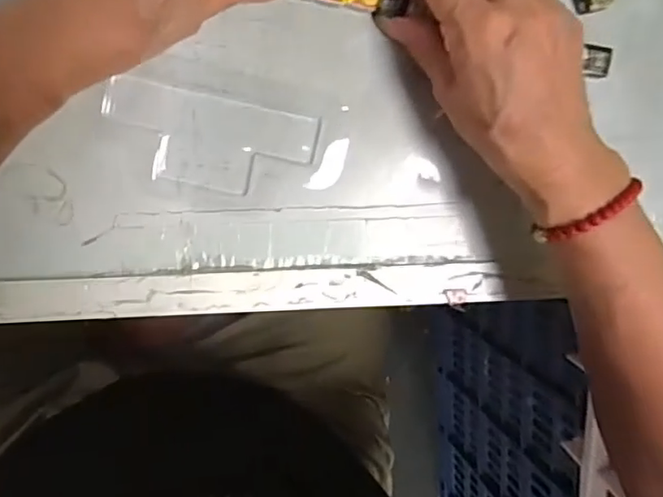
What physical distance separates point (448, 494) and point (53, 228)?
40.14 inches

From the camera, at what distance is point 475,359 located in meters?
1.003

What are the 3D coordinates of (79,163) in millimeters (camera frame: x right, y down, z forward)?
(-139, -47, 303)

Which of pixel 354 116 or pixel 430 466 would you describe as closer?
pixel 354 116

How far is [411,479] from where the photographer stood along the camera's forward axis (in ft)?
3.578

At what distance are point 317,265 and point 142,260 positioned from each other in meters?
0.100

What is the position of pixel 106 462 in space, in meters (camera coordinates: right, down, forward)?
(-0.162, 0.154, 0.407)

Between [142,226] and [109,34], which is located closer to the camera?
[109,34]

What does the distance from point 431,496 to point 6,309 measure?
958mm

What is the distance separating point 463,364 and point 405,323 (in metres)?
0.132

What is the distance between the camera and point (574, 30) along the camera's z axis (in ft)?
0.959

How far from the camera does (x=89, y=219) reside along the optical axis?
0.311 metres

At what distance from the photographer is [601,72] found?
0.347 metres

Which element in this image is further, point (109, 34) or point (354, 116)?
point (354, 116)

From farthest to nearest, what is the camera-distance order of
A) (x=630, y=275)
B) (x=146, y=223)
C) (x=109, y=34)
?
1. (x=146, y=223)
2. (x=630, y=275)
3. (x=109, y=34)

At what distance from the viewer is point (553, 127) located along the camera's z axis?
0.938 feet

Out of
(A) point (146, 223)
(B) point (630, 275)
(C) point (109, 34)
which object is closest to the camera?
(C) point (109, 34)

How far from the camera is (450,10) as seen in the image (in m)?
0.279

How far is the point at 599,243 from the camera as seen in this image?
28.6 cm

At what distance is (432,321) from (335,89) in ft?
2.830

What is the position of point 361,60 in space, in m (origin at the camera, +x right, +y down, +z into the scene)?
(0.015, -0.103, 0.319)

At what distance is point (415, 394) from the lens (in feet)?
3.716

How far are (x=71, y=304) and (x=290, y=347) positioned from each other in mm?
191
